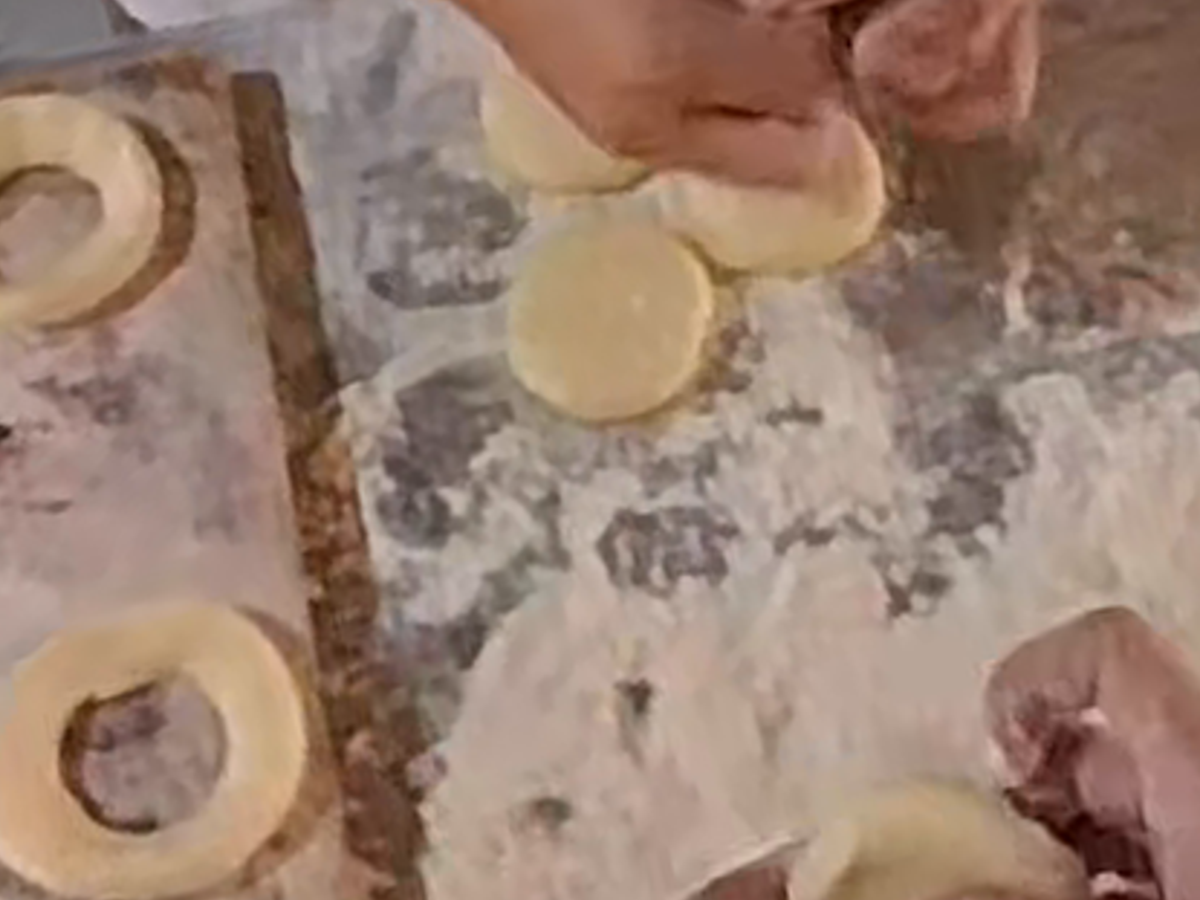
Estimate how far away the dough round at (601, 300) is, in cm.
71.8
